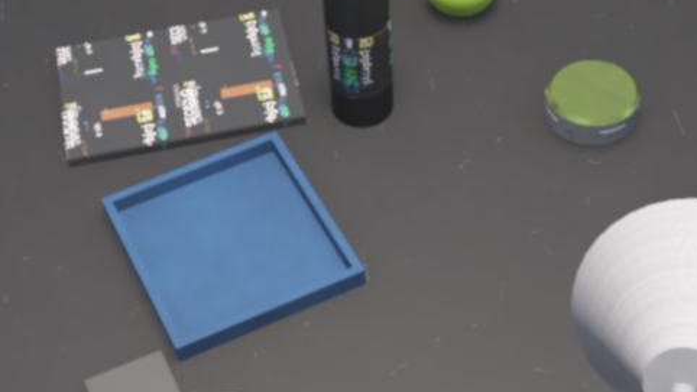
Q1. Need depth of the bottle located at (357,26) from the camera. Use metres. Round it.
A1. 1.3 meters

Q2. Need depth of the tray located at (232,245) from the camera. Use metres. Round it.
A2. 1.3 meters

Q3. Need depth of the point at (237,55) from the camera. Use metres. Round it.
A3. 1.4 meters

Q4. Need depth of the can located at (592,103) from the camera. Use metres. Round it.
A4. 1.3 meters

Q5. Need depth of the point at (213,126) from the camera. Use metres. Round it.
A5. 1.3 meters

